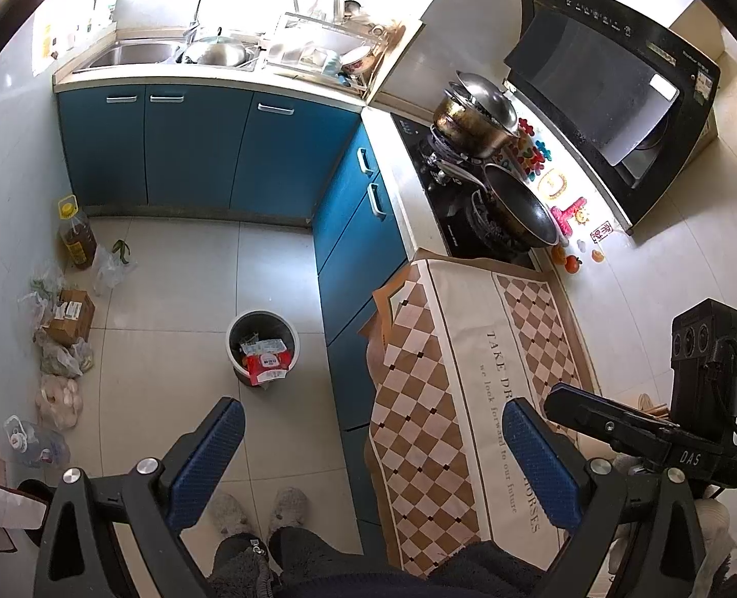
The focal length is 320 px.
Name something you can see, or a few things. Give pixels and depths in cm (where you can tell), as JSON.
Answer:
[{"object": "black range hood", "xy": [609, 89]}, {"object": "tiled floor", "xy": [175, 288], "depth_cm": 112.3}, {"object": "red-and-white wrapper", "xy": [267, 365], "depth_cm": 90.9}]

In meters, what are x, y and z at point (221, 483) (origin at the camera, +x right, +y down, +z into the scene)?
(-0.523, 0.649, 0.857)

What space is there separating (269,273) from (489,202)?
3.281ft

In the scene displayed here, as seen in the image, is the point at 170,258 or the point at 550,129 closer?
the point at 550,129

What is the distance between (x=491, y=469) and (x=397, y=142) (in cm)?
95.2

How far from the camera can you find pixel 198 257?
123.7cm

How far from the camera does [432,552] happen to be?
1.586ft

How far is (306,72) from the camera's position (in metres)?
0.873

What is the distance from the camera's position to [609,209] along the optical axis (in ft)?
2.335

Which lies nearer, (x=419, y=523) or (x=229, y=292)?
(x=419, y=523)

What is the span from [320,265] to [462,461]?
99.9 centimetres

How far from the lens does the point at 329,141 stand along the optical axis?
3.598 ft

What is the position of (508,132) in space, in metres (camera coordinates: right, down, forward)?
(0.466, -0.561, 0.850)

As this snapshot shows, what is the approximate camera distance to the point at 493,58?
86.2cm

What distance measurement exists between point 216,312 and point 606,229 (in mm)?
1455

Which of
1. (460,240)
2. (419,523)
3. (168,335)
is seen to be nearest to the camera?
(419,523)

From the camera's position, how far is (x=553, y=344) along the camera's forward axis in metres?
0.768

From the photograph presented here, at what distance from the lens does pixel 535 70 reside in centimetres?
66.9
